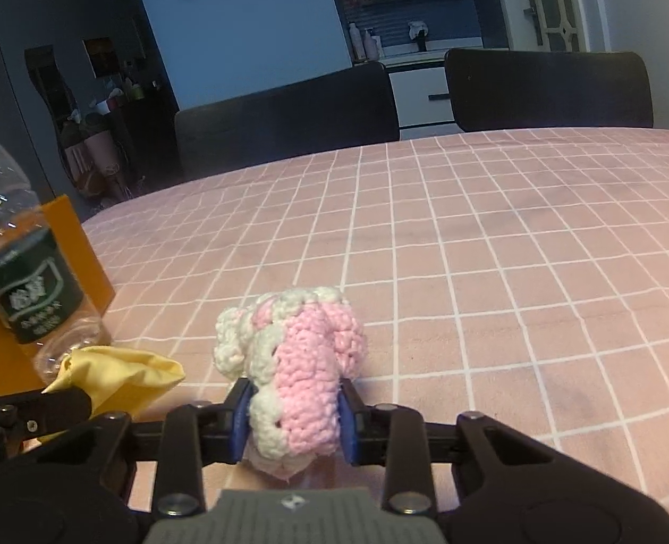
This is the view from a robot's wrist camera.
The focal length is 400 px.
The distance between the lens and pixel column 80, row 259 is 12 inches.
The distance between the lens and pixel column 201, row 19 is 62 inches.
The distance between the lens and pixel column 228, row 385 is 9 inches.
The distance between the lens and pixel column 320, row 247 is 14 inches.
The distance between the lens and pixel column 179, row 453 is 3 inches.
The distance between the lens and pixel column 60, row 97 is 87 inches.
In this image, the depth of pixel column 256, row 46 is roughly 65 inches.
The direct distance between pixel column 201, row 19 and pixel column 60, row 97 works out to 59 inches.
